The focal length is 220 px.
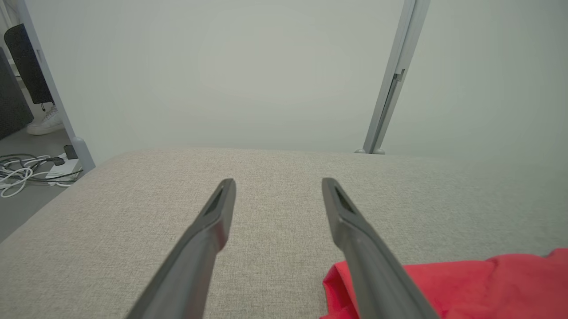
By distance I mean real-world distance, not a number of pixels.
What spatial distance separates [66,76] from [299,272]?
848 millimetres

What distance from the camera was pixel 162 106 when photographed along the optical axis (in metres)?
0.658

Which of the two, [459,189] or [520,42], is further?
[520,42]

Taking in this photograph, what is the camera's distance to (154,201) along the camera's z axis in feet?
0.909

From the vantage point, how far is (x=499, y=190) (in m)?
0.351

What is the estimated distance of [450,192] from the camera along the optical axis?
0.333m

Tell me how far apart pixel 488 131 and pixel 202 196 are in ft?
3.160

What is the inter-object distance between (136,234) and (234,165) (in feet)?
0.579

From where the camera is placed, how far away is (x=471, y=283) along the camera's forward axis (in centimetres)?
19.8

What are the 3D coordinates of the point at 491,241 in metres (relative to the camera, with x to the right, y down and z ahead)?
(0.245, 0.088, 0.248)

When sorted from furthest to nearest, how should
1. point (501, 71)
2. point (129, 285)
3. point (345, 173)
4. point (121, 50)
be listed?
point (501, 71), point (121, 50), point (345, 173), point (129, 285)

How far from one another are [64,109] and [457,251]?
3.357ft

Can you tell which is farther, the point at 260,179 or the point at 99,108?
the point at 99,108

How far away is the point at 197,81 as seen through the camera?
626mm

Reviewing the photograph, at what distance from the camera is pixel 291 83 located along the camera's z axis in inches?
25.25

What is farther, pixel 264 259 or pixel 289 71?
pixel 289 71

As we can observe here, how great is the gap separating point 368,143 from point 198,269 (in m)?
0.773

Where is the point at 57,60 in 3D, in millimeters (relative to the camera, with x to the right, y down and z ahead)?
(-649, -305, 572)

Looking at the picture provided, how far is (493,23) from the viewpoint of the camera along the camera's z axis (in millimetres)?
571

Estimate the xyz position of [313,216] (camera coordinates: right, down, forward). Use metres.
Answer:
(0.034, 0.059, 0.266)

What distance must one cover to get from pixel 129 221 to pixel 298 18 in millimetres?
590

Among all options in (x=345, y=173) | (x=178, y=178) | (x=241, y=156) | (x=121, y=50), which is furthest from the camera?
(x=121, y=50)

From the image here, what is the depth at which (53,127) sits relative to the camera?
1.126 meters
